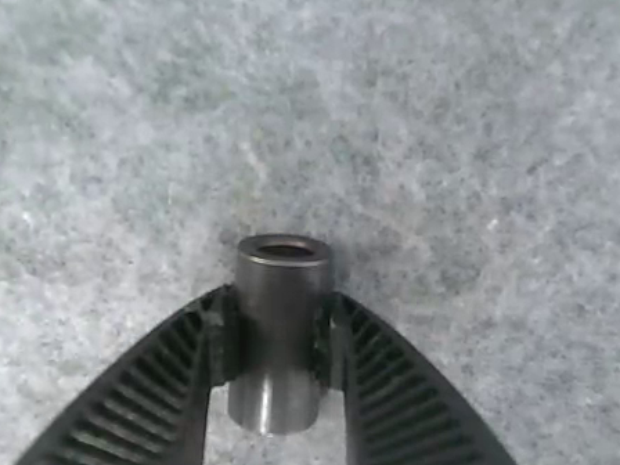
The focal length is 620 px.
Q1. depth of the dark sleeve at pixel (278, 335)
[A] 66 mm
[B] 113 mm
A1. B

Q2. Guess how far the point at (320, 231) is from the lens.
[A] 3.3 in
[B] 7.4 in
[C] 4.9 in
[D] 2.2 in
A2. C

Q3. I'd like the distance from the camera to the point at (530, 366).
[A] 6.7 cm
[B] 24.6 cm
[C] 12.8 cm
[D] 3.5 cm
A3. C

